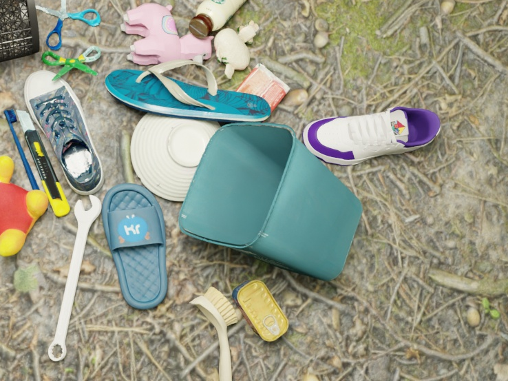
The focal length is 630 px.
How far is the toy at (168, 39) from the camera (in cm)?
113.9
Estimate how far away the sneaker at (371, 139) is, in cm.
112.3
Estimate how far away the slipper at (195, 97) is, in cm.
108.2
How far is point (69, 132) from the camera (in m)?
1.03
